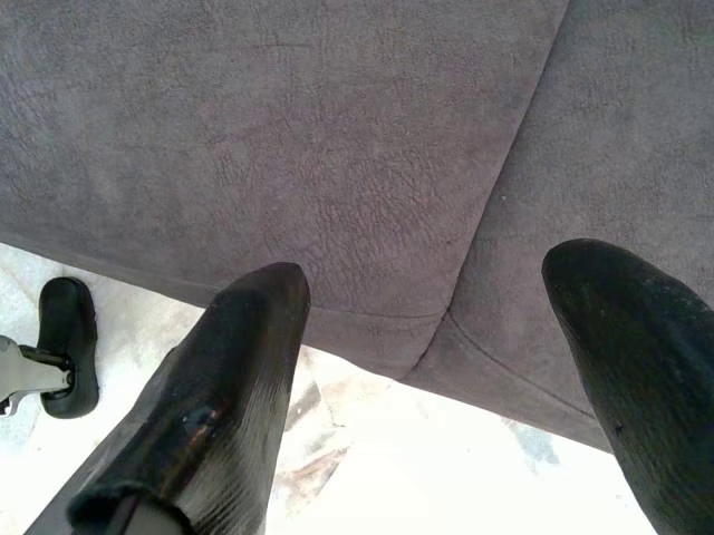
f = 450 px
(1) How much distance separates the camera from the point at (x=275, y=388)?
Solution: Looks like 7.2 centimeters.
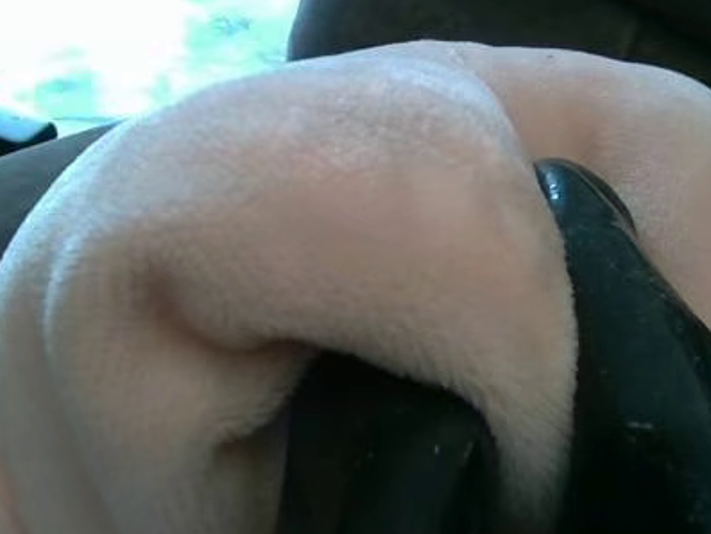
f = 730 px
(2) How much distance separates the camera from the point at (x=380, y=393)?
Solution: Looks like 5.7 centimeters.
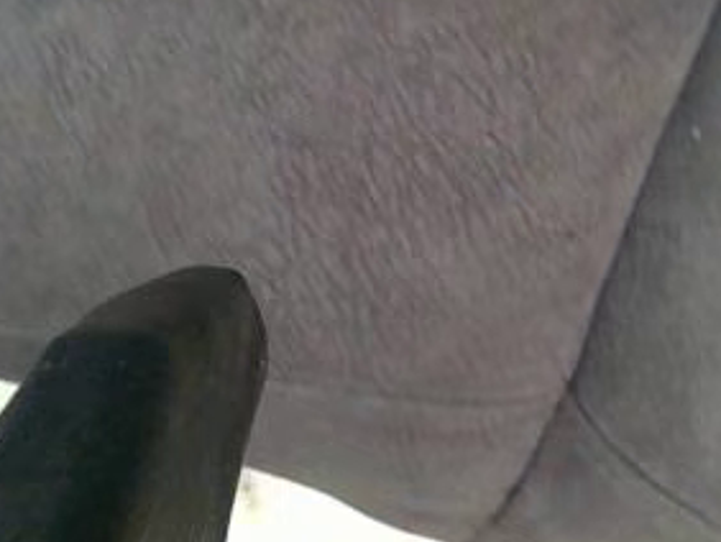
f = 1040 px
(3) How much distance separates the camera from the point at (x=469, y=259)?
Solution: Looks like 22.9 centimeters.
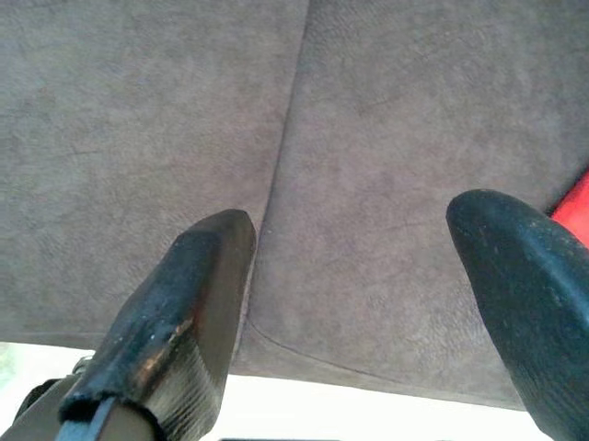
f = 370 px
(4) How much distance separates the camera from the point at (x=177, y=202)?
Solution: Looks like 24.4 centimeters.
